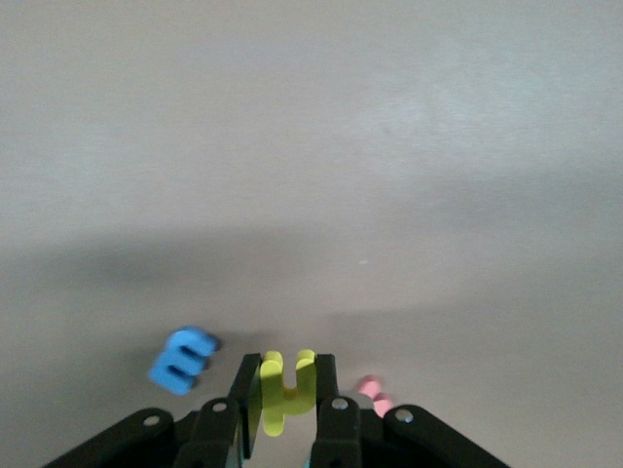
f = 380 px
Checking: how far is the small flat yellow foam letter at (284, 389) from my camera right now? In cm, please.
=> Roughly 15.6 centimetres.
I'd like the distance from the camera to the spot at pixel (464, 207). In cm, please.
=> About 21.3 centimetres.
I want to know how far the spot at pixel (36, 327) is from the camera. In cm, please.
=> Estimated at 21.5 centimetres.
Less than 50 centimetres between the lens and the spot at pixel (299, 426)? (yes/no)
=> yes
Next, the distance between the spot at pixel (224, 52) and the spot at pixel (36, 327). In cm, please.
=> Straight line: 18.9 centimetres.
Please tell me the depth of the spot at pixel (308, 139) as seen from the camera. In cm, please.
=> It's roughly 20.7 centimetres from the lens.
